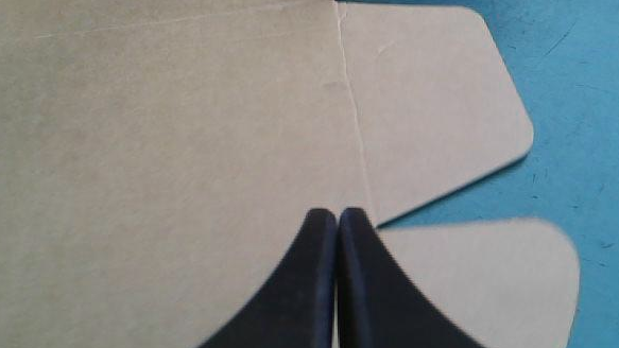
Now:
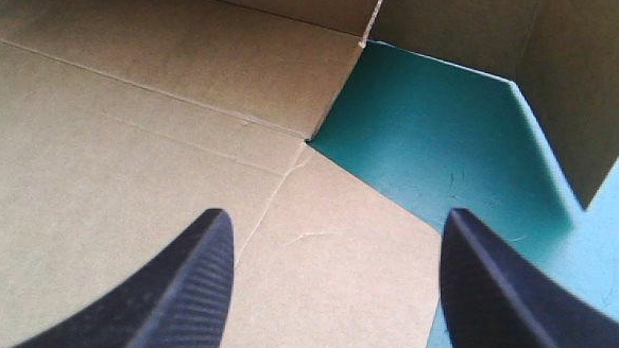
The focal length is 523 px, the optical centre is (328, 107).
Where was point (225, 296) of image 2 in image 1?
on the gripper
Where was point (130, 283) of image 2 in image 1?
on the gripper
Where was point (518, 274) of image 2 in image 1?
on the gripper
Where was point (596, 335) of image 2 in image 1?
on the gripper
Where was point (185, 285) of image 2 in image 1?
on the gripper
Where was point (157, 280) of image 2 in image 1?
on the gripper
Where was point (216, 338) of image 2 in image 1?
on the gripper
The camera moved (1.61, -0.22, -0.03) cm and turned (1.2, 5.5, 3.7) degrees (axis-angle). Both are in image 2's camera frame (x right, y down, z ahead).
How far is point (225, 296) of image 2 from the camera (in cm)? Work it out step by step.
In image 1: it moves with the camera, so can't triangulate
Depth: about 11.4 cm
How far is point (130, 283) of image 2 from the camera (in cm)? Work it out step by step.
In image 1: it moves with the camera, so can't triangulate
Depth: about 8.6 cm
